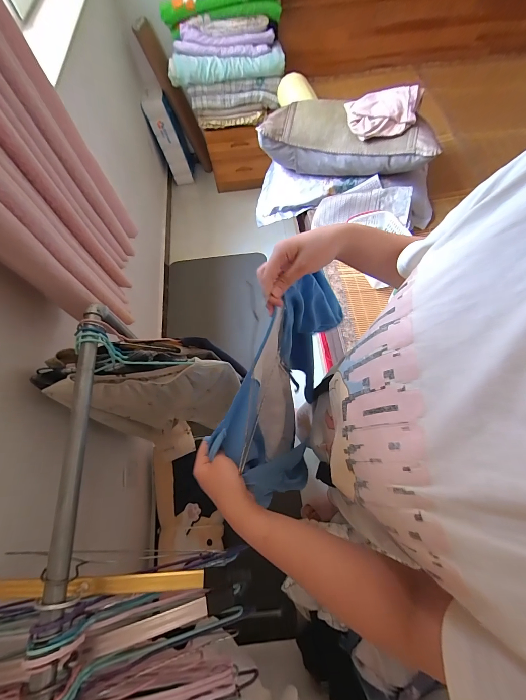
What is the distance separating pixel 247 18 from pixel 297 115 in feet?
2.519

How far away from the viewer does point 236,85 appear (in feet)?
4.652

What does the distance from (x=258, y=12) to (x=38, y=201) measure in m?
1.580

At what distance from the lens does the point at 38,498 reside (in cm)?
55.0

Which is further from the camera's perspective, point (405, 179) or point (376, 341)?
point (405, 179)

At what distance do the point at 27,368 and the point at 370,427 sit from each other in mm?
689

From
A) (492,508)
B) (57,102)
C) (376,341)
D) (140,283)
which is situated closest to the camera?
(492,508)

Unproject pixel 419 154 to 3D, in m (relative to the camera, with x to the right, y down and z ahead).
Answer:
(0.540, -0.676, 1.009)

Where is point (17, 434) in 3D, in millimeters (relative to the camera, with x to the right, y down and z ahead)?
(-473, 163, 561)

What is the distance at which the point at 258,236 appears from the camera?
1.769 metres

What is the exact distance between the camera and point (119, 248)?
779 millimetres

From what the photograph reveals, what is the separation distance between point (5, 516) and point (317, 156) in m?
1.348

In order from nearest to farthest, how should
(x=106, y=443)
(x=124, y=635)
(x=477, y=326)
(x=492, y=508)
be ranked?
(x=492, y=508), (x=477, y=326), (x=124, y=635), (x=106, y=443)

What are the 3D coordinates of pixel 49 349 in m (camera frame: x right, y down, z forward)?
(-0.478, -0.001, 0.653)

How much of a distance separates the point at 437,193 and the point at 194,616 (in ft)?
5.039

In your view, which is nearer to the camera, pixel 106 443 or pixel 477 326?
pixel 477 326

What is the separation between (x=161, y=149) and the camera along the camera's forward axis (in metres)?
1.791

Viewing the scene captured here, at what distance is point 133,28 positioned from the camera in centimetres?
133.4

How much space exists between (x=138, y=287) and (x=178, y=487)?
1065mm

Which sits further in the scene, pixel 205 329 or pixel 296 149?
pixel 205 329

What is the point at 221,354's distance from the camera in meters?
0.691

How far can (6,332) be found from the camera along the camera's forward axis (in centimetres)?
59.3

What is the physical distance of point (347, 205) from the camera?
3.714 feet
